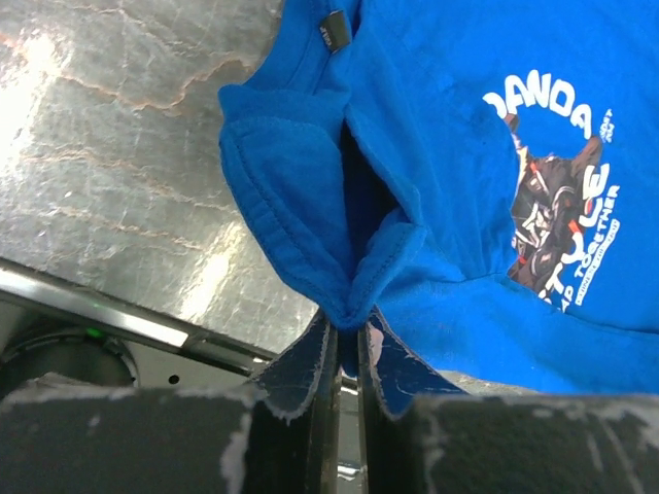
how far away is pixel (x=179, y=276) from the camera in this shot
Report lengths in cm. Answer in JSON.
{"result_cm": 25.7}
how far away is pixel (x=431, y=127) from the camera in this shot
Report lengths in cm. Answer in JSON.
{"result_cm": 28.8}
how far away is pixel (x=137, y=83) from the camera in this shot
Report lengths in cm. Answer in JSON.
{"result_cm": 22.1}
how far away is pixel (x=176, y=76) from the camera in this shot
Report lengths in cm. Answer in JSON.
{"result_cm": 22.8}
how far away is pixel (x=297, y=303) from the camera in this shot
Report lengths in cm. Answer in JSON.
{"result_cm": 29.6}
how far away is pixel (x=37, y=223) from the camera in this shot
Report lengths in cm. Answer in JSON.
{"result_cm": 22.0}
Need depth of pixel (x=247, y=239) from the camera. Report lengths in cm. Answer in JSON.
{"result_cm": 26.8}
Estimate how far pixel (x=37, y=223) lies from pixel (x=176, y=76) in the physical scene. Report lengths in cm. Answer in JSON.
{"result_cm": 9.8}
